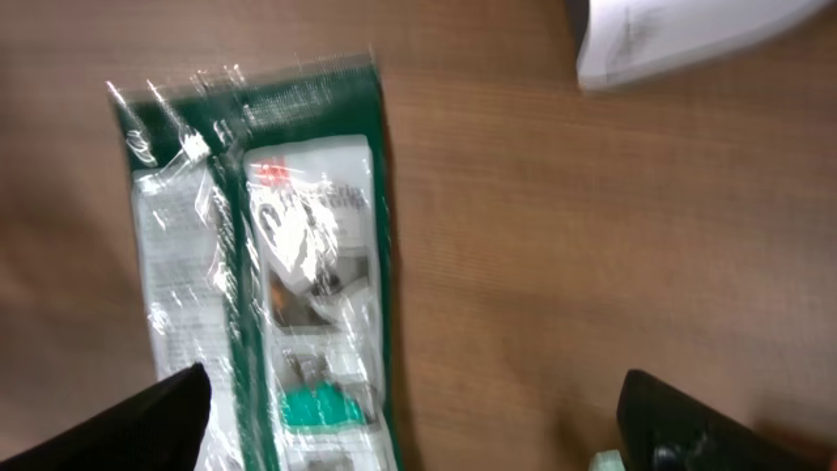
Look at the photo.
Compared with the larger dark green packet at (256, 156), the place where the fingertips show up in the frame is lower.
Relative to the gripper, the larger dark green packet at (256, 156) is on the left.
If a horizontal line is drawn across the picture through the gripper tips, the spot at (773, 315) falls above it.
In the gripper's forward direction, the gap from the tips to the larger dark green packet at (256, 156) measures 13.2 cm.
